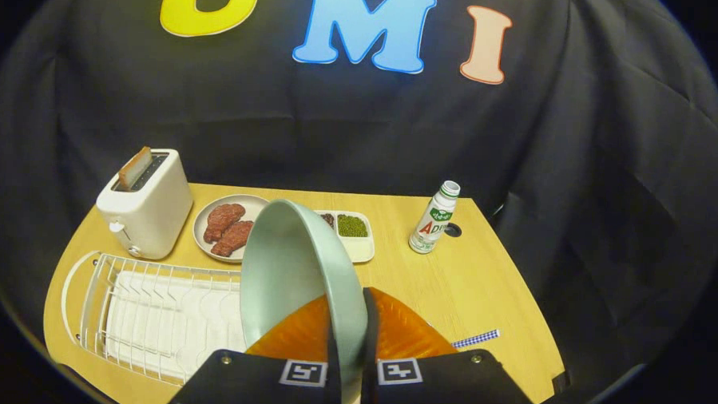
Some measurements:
Q1. Straight-line distance, the small bottle @ (434, 217) to the pale green plate @ (289, 275) (cm)? Format: JSON
A1. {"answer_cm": 34.3}

Q2. Along the optical axis, what's the offset from the orange basket @ (401, 331) to the white toaster @ (145, 207) (cm)? Format: JSON
A2. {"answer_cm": 25.7}

Q3. Find the depth of the small bottle @ (434, 217). (in cm) Format: JSON
A3. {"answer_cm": 48.7}

Q4. Which one is farther, camera-wise: the spot at (462, 320) or the pale green plate @ (289, 275)? Format: JSON
A4. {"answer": "spot at (462, 320)"}

Q5. If I'm looking through this camera, how far away is the spot at (275, 283) (cm)? Format: JSON
A5. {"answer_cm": 22.4}

Q6. Which of these two is further from the camera: the spot at (330, 149), the spot at (272, 87)? Format: JSON
A6. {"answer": "spot at (330, 149)"}

